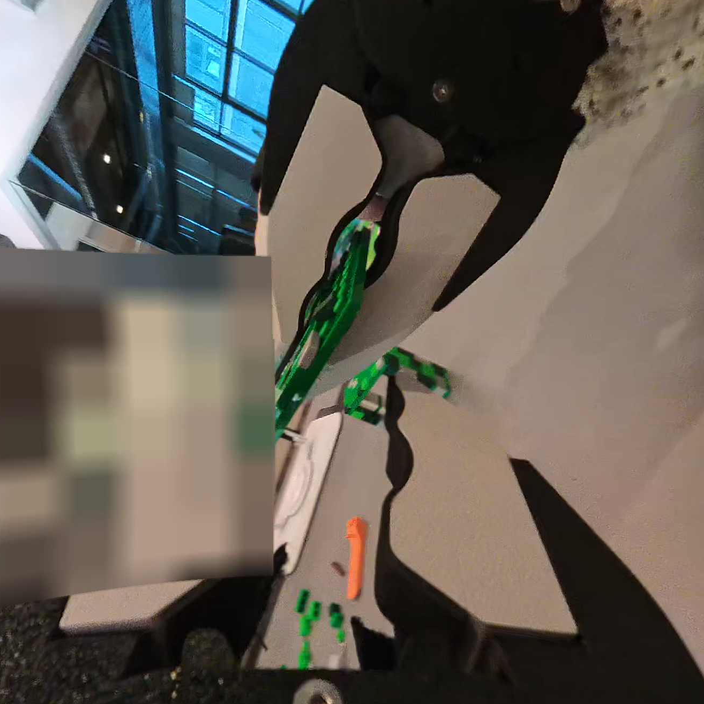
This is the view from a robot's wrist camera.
(1) how far past the spot at column 182, row 616 is the spot at column 132, row 239, depth-wise
[cm] A rough figure will do.
Solution: 377
(2) how far past the spot at column 573, row 53 is the spot at column 202, row 31, depth-wise
[cm] A rough figure will do.
Solution: 463
(3) how far past the spot at column 489, row 621 is the spot at column 629, row 427, depth-wise
[cm] A rough figure will do.
Solution: 14
(4) Can you measure the spot at column 431, row 124 to the spot at column 182, row 616? [cm] A rough figure will do.
Solution: 15
(5) Between the spot at column 202, row 31 and the spot at column 573, row 53, what's the distance? [cm] A rough figure will do.
Solution: 583
(6) Estimate the distance between the camera and the spot at column 431, row 124. [cm] A rough figure will do.
Solution: 15
